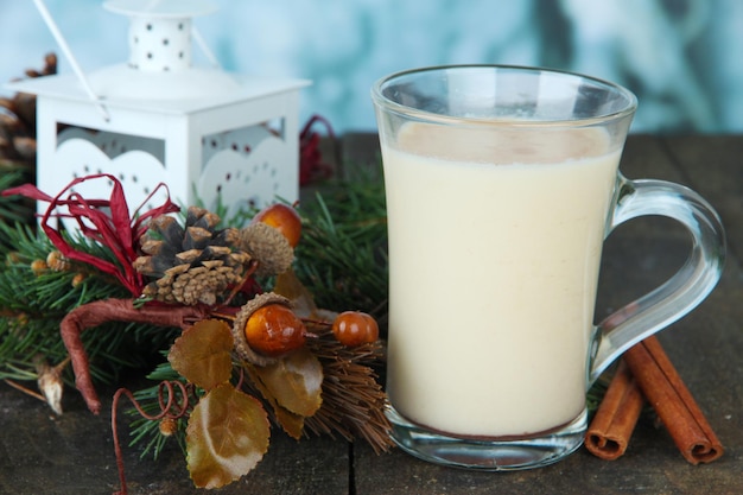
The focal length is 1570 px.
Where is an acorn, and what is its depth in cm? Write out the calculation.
Location: (267, 329)
Opposite edges: (235, 349), (293, 312)
Size in pixels = sqrt((293 - 235)^2 + (349 - 312)^2) = 69 px
Actual size ≈ 2.0 cm
Distance from the camera = focal length * actual size / size in pixels = 1570 * 2.0 / 69 = 45.5 cm
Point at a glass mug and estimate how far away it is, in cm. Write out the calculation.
Location: (514, 258)
Opposite edges: (500, 468), (525, 69)
Size in pixels = sqrt((525 - 500)^2 + (468 - 69)^2) = 400 px
Actual size ≈ 12.2 cm
Distance from the camera = focal length * actual size / size in pixels = 1570 * 12.2 / 400 = 47.9 cm
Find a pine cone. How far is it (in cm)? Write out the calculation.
Location: (191, 259)
Opposite edges: (134, 261), (251, 258)
Size in pixels = sqrt((251 - 134)^2 + (261 - 258)^2) = 117 px
Actual size ≈ 3.5 cm
Distance from the camera = focal length * actual size / size in pixels = 1570 * 3.5 / 117 = 47.0 cm
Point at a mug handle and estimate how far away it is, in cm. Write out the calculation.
Location: (674, 286)
Opposite edges: (591, 384), (688, 189)
Size in pixels = sqrt((688 - 591)^2 + (384 - 189)^2) = 218 px
Actual size ≈ 6.8 cm
Distance from the camera = focal length * actual size / size in pixels = 1570 * 6.8 / 218 = 49.0 cm
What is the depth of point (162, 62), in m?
0.583
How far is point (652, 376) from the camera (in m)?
0.516
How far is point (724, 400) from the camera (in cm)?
53.2
